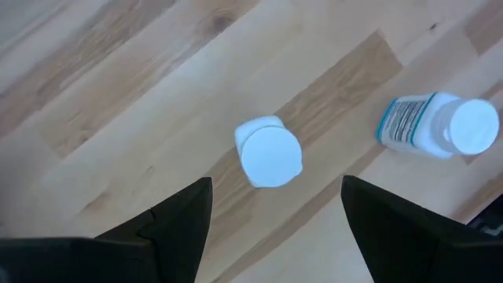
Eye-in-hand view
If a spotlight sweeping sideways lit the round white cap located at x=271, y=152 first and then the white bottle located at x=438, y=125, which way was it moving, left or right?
right
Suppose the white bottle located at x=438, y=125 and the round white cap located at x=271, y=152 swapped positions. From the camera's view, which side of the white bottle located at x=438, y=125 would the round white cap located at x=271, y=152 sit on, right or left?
right
